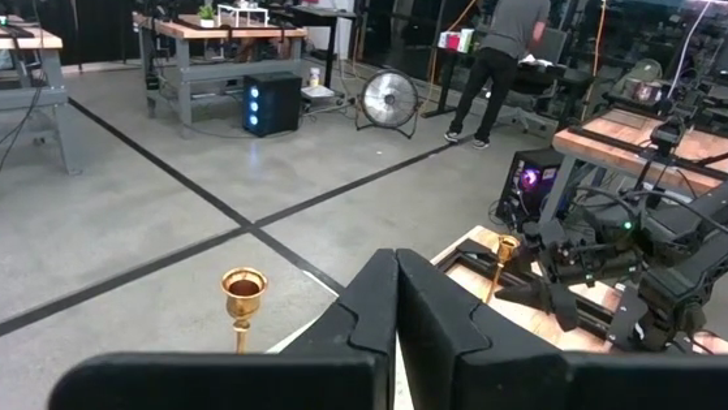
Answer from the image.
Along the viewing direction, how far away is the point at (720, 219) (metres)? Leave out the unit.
0.60
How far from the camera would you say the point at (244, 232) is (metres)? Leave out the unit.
2.37
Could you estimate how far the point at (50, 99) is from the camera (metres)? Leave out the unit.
2.31
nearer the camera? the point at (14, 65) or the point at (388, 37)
point at (14, 65)
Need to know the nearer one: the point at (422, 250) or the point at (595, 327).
point at (595, 327)
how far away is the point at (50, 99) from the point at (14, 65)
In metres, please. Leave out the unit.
0.32
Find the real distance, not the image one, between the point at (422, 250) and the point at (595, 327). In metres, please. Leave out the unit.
1.68
